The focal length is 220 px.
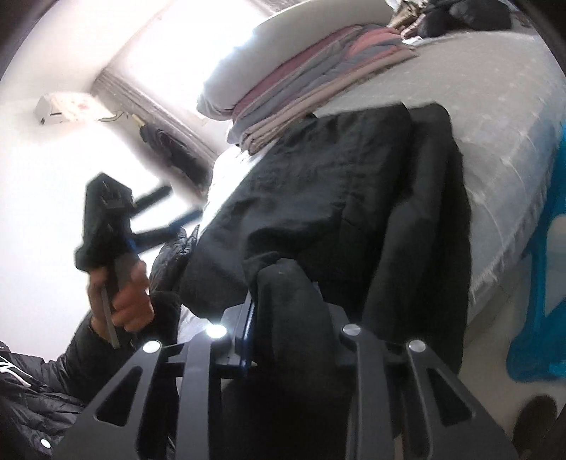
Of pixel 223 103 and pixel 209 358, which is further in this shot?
pixel 223 103

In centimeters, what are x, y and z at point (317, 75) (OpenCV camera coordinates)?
(13.8, -63.6, 68.0)

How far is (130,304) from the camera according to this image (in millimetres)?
218

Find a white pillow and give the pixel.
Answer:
[311,38]

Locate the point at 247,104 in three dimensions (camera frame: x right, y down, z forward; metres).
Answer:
(-0.155, -0.580, 0.825)

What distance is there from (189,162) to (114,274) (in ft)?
6.865

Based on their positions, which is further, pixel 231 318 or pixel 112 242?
pixel 112 242

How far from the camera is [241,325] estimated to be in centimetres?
8.9

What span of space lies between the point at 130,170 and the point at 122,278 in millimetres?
1903

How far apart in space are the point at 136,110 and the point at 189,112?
67.6 cm

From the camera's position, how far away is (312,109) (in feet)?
2.438

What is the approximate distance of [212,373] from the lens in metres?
0.060

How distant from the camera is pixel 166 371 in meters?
0.063

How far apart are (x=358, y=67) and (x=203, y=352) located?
2.915 feet

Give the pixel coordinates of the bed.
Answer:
(502, 117)

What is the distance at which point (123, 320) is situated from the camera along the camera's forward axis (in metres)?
0.209

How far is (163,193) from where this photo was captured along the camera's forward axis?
225 millimetres

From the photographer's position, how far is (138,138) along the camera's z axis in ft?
6.067

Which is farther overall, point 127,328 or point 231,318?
point 127,328
